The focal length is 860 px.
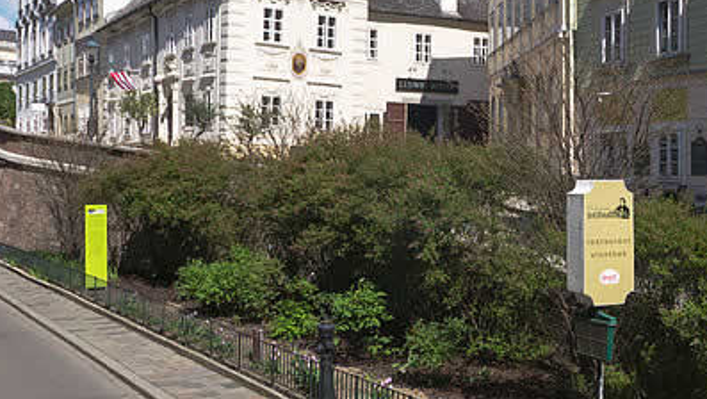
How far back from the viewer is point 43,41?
69.4m

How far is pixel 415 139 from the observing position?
1620 centimetres

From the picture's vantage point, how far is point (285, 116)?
25255mm

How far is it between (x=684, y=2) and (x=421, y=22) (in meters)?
23.0

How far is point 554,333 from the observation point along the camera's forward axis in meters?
11.2

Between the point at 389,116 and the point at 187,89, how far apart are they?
10479 millimetres

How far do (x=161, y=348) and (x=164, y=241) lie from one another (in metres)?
7.95

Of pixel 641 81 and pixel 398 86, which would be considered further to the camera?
pixel 398 86

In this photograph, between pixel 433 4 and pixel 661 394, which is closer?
pixel 661 394

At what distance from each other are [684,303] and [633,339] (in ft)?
2.92

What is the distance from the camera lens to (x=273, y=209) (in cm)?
1777

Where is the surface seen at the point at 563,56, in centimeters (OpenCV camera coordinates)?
(429, -293, 1725)

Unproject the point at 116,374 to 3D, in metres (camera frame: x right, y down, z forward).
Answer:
(-3.84, 2.84, 14.52)

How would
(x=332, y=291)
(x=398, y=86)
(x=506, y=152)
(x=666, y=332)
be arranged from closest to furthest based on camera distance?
(x=666, y=332), (x=506, y=152), (x=332, y=291), (x=398, y=86)

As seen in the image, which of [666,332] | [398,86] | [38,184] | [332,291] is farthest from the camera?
[398,86]

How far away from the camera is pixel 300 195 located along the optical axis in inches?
659

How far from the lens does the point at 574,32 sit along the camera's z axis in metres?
29.3

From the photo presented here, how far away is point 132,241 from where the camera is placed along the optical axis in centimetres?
2561

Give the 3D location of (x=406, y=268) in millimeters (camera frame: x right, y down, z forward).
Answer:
(880, 1107, 14104)

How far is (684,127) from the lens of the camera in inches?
1006

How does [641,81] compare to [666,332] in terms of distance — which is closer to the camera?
[666,332]

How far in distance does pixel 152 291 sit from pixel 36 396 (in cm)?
978

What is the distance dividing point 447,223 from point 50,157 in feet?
65.5
